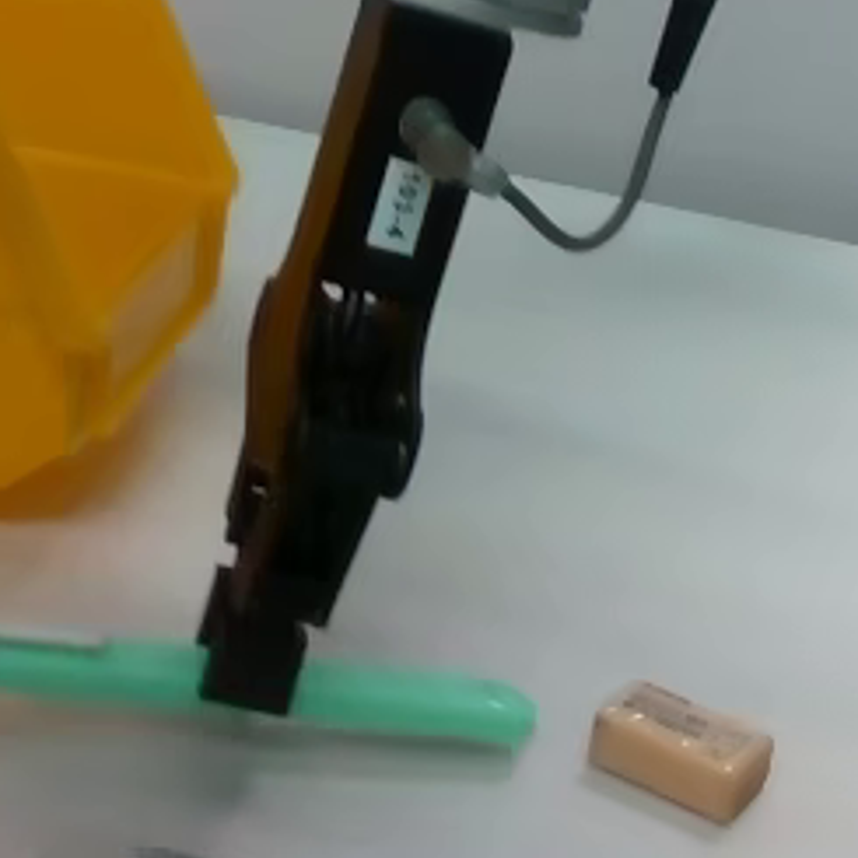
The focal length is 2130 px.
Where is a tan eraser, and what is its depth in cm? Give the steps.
Location: (660, 740)
Opposite edges: (601, 714), (761, 785)
Apparent size = sqrt((761 - 601)^2 + (785 - 714)^2) = 175 px
Physical size: about 3.5 cm
Depth = focal length * physical size / apparent size = 2130 * 3.5 / 175 = 42.6 cm
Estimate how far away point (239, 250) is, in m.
0.740
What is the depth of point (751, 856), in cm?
42.8
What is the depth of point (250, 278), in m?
0.713
